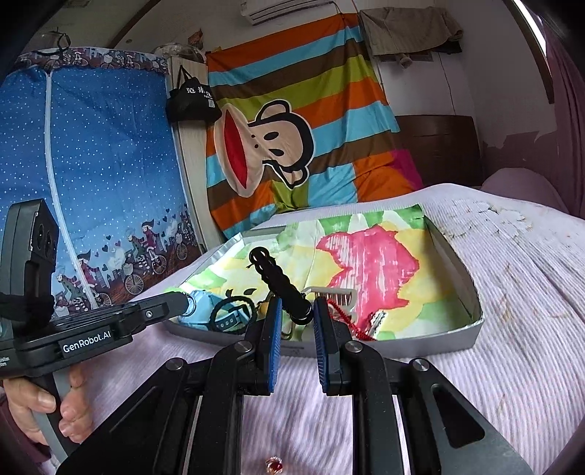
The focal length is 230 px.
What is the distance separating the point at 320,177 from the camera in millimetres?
1266

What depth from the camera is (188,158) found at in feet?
4.038

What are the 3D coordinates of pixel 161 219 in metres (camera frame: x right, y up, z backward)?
(-0.655, 0.134, -0.972)

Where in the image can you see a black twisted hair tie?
(281,283)

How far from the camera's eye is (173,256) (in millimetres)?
1047

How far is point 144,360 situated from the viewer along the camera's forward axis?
19.1 cm

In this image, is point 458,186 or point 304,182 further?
point 304,182

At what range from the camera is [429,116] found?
1162mm

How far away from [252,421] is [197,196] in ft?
4.606

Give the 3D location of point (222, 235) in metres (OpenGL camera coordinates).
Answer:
(-0.498, 0.074, -1.512)

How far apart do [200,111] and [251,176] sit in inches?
21.21

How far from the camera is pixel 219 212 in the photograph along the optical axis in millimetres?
1406

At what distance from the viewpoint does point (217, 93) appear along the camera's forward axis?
1.297 metres

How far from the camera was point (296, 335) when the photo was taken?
19.3cm

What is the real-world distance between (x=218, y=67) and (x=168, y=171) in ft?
3.475

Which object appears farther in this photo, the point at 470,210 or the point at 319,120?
the point at 319,120

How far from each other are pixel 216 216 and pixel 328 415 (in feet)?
4.737

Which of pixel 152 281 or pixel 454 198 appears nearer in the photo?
pixel 454 198
